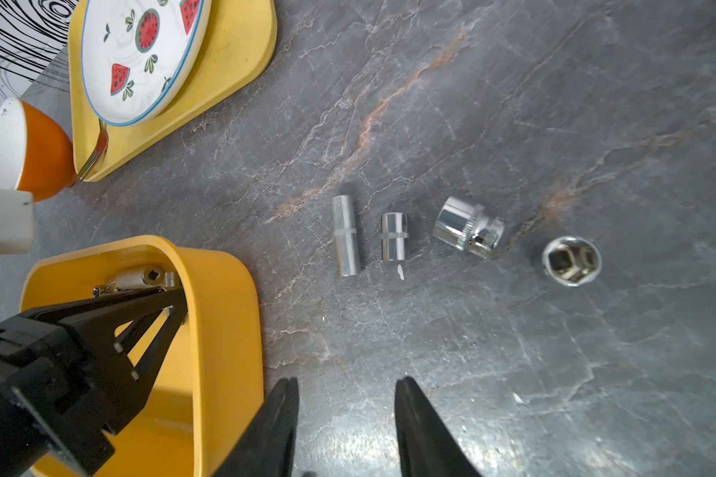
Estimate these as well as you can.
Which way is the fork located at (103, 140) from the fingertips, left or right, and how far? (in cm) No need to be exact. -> It's 29 centimetres left.
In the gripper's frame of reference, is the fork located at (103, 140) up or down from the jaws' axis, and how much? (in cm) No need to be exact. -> Go 4 centimetres up.
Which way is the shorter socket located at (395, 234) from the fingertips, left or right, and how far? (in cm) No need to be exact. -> It's 3 centimetres right.
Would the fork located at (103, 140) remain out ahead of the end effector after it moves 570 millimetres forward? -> no
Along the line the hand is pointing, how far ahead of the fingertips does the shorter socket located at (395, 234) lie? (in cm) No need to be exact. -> Still 8 centimetres.
